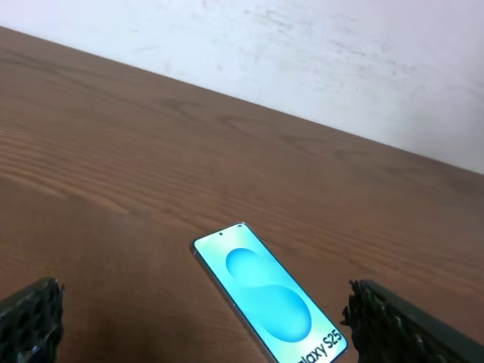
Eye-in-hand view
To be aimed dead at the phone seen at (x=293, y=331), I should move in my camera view down.
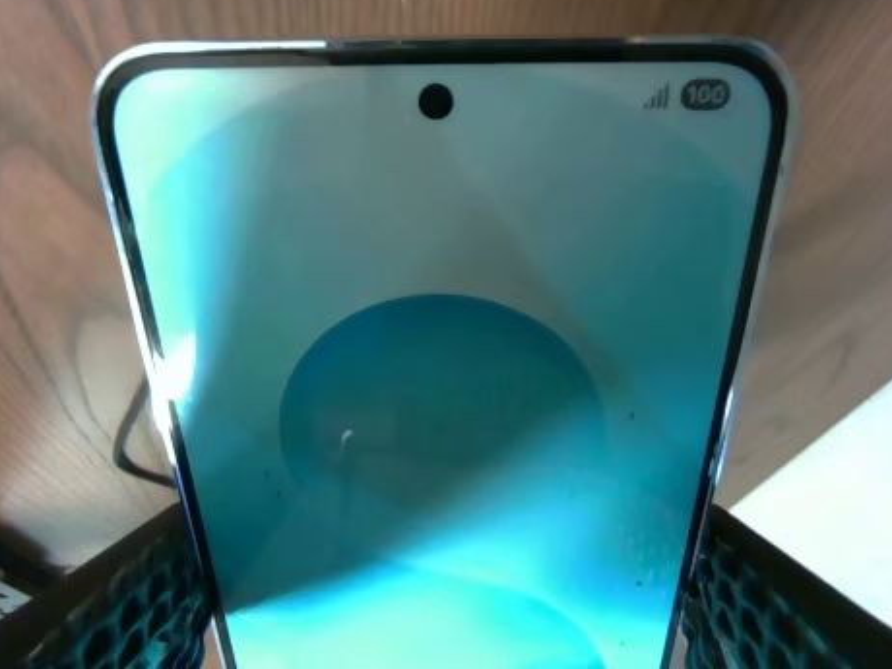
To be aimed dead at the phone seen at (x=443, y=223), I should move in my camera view up.
